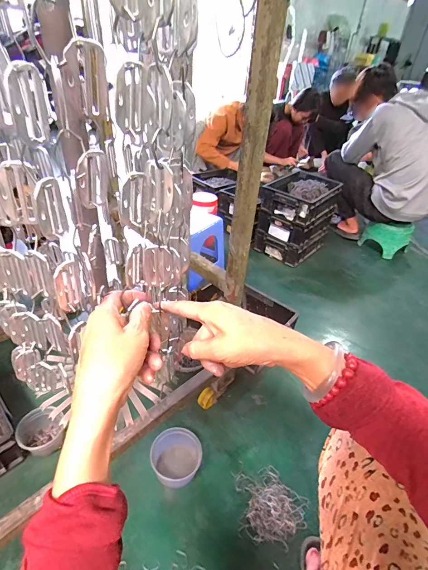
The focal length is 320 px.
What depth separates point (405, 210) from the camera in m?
1.478

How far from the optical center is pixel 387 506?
396 millimetres

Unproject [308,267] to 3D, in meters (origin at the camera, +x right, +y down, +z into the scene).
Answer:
(0.432, -0.081, 1.434)

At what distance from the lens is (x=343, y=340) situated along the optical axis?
44.75 inches

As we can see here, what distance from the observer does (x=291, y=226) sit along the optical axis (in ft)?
4.561

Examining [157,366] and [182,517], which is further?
[182,517]

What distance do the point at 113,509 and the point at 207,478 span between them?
56.8 centimetres

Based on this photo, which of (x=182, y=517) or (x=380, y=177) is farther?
(x=380, y=177)

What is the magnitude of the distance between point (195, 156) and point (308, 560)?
198.0 centimetres

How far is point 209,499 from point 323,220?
125.6 centimetres

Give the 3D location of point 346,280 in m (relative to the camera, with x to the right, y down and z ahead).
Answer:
(0.587, -0.019, 1.402)

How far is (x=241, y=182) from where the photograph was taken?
523 millimetres

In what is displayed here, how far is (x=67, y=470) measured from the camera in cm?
22.9

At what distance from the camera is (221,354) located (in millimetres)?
297

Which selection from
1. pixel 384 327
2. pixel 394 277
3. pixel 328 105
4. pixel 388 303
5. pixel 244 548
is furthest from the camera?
pixel 328 105

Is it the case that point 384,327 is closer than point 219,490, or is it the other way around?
point 219,490

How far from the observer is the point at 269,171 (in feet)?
7.845

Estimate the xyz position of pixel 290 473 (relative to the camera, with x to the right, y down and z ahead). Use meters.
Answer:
(0.183, 0.449, 0.750)

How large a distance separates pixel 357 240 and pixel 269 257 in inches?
22.08

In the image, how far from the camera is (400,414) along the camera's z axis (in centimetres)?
28.5

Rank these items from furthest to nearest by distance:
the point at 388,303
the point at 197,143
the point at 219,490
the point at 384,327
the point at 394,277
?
the point at 197,143 > the point at 394,277 > the point at 388,303 > the point at 384,327 > the point at 219,490

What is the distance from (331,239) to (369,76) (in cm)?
74.7

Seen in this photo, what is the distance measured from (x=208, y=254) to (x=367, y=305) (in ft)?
2.210
